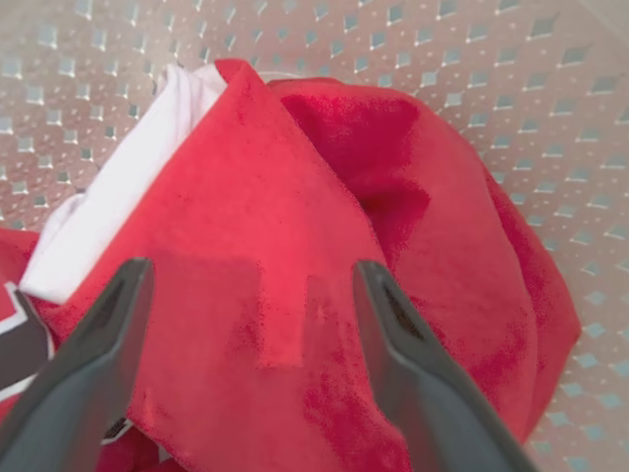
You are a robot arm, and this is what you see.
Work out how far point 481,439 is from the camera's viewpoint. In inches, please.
around 3 inches

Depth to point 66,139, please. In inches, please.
around 6 inches

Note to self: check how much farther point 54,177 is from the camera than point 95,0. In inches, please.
around 1 inch

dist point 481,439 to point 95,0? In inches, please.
around 6 inches

